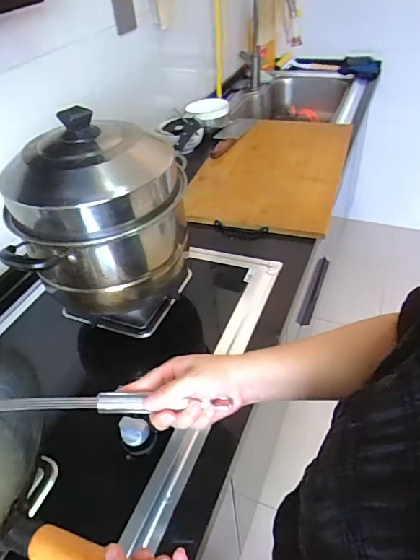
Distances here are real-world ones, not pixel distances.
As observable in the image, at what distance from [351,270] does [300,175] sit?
1220 mm

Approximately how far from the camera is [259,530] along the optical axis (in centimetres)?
115.5

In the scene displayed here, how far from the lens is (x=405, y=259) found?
7.237 ft

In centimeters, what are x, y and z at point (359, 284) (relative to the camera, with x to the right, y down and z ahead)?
(78.3, 2.5, 218.4)

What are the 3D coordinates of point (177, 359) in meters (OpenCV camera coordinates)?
(-0.034, 0.081, 0.428)

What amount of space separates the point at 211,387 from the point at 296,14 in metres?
1.66

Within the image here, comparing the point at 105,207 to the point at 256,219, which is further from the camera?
the point at 256,219

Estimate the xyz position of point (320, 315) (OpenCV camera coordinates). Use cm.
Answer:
(56.0, 18.1, 210.1)

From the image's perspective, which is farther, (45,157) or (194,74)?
(194,74)

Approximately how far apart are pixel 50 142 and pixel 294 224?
0.56 m

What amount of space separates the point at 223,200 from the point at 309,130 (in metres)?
0.44

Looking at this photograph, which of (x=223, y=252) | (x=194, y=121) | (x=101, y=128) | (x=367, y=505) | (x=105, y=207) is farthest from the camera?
(x=194, y=121)

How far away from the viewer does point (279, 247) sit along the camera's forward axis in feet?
3.00

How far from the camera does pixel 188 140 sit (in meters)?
1.19

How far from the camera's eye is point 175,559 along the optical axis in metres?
0.31

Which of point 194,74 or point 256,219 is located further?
point 194,74

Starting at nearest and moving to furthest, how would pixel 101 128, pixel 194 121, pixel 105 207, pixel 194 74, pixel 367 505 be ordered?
pixel 367 505, pixel 105 207, pixel 101 128, pixel 194 121, pixel 194 74

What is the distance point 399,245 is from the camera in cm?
219.4

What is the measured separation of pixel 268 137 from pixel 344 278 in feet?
3.66

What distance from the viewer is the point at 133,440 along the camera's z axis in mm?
582

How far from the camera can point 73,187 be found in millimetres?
547

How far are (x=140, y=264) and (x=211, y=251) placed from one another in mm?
297

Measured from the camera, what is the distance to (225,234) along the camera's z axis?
955 mm
